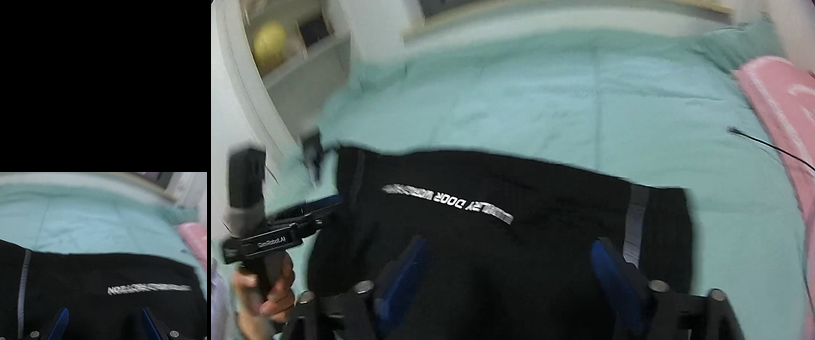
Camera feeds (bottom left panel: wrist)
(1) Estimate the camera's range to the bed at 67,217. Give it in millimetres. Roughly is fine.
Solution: 481 millimetres.
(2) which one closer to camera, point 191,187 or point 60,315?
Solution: Point 60,315.
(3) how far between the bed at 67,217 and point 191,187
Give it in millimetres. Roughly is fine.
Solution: 1057 millimetres.
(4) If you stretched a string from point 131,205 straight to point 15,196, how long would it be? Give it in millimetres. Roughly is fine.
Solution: 697 millimetres.
